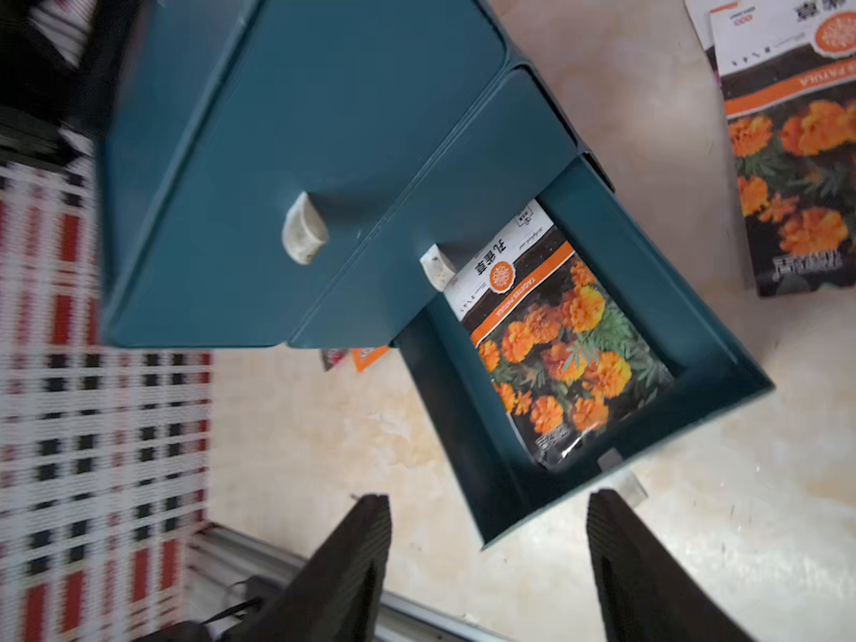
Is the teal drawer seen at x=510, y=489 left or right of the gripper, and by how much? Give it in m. 0.021 to the right
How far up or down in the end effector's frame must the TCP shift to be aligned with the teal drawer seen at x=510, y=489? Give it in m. 0.154 down
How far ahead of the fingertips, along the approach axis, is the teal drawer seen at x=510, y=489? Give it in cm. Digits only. 13.6
